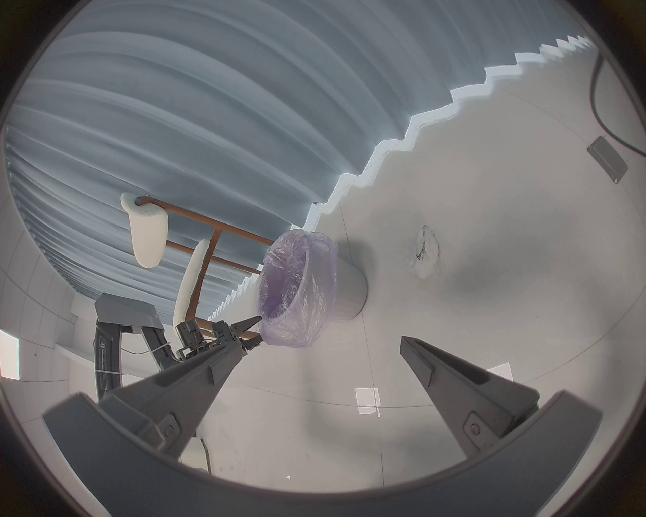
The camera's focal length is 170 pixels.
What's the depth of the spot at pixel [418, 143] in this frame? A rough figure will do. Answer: approximately 20 in
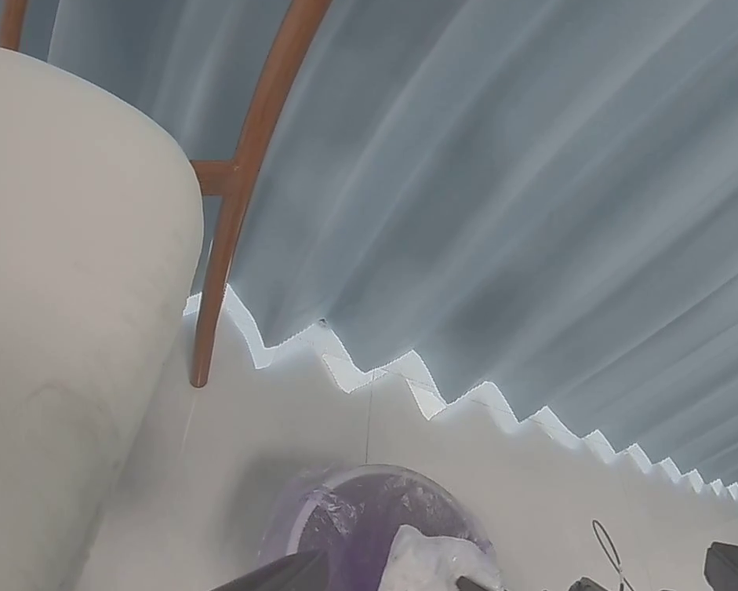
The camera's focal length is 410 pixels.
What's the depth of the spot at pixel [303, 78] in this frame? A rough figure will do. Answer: approximately 21 in
